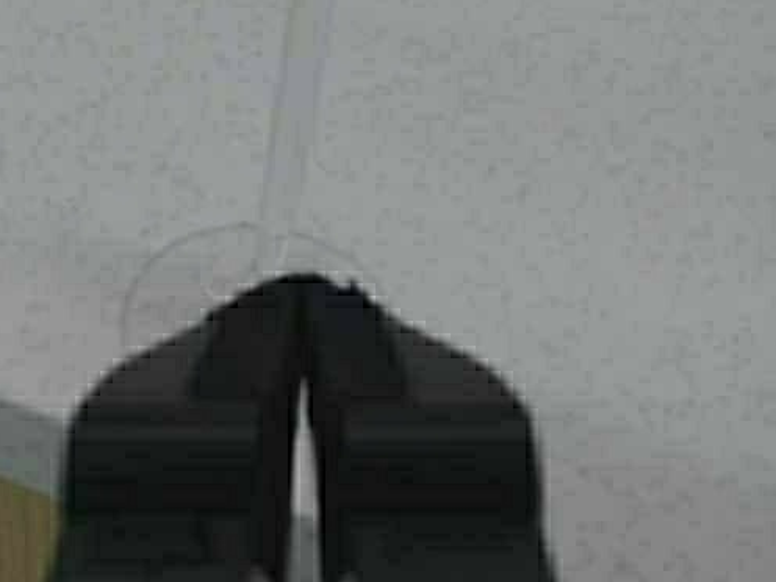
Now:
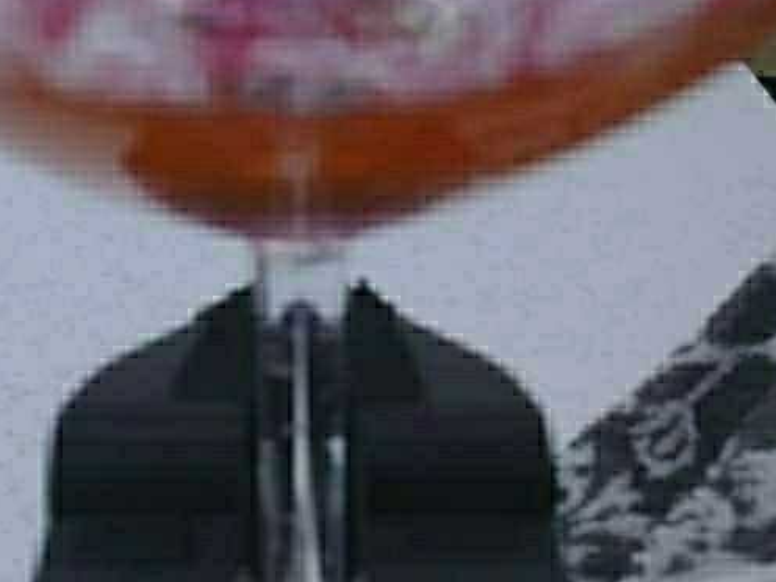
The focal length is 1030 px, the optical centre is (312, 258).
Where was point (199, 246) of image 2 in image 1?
out of view
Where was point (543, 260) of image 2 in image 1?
out of view
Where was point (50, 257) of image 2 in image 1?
out of view
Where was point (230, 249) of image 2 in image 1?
out of view
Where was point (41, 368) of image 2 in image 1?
out of view
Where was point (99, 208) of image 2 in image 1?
out of view
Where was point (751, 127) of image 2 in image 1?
out of view
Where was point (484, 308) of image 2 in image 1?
out of view
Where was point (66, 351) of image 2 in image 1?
out of view
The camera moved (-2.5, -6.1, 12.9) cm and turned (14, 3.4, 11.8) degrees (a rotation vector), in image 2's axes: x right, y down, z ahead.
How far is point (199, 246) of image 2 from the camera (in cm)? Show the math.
Same point in image 1: out of view, so can't triangulate
Depth by eye ≈ 40.8 cm
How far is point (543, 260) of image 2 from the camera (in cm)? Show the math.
Same point in image 1: out of view, so can't triangulate
Depth by eye ≈ 39.1 cm
